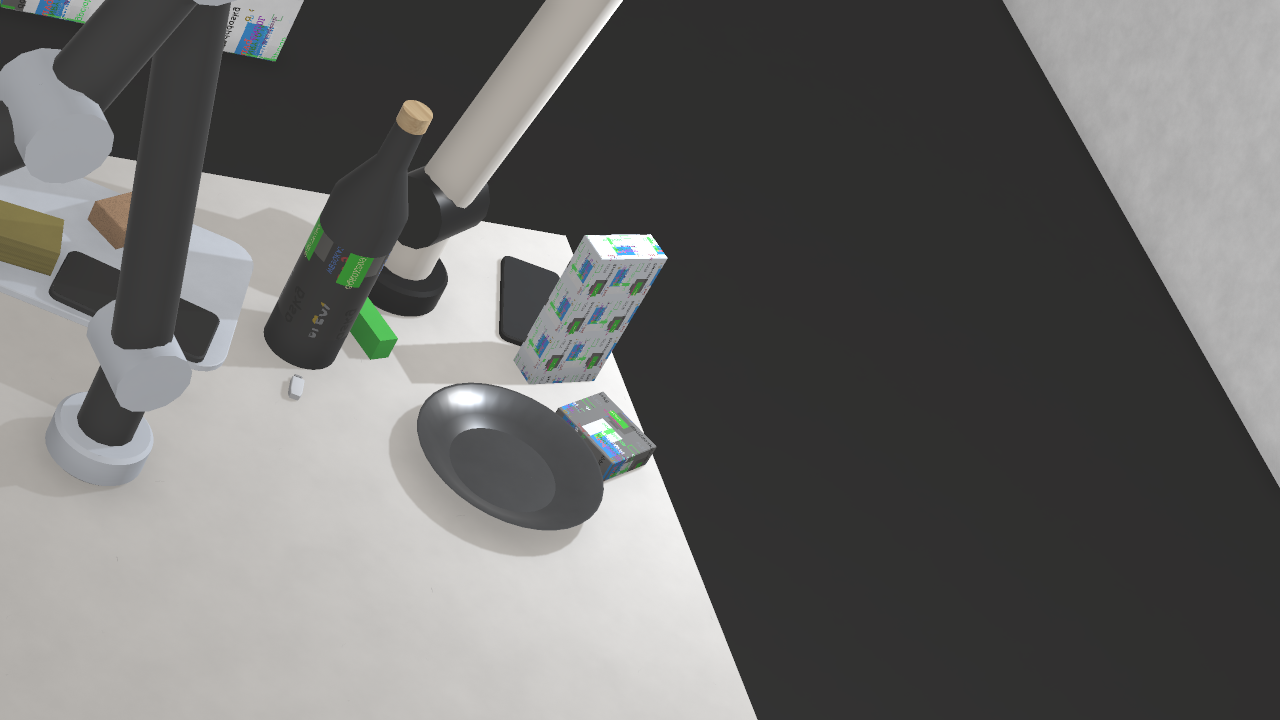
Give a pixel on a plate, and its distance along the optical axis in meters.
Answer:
(510, 456), 2.735 meters

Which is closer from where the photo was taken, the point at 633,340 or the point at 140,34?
the point at 140,34

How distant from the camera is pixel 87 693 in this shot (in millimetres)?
2266

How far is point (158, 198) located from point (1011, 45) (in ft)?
13.150

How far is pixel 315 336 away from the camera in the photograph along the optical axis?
267.3 centimetres

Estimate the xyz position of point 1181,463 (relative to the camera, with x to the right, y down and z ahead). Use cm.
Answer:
(99.0, 18.9, 506.0)

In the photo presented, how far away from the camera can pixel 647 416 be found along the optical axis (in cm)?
442.9

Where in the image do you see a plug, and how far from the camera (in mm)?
[296,387], 2659 mm

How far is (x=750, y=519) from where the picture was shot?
4351 mm

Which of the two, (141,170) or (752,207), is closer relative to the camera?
(141,170)

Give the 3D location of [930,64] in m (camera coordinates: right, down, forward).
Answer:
(0.608, -0.618, 5.790)

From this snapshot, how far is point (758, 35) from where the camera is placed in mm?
5544

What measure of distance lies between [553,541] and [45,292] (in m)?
0.539

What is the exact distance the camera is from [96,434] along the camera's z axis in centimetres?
243.4

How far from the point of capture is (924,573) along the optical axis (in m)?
4.452

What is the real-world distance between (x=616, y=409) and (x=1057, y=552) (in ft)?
6.543

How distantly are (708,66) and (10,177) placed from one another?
2.868 m

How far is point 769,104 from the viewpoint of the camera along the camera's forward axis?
17.575 ft
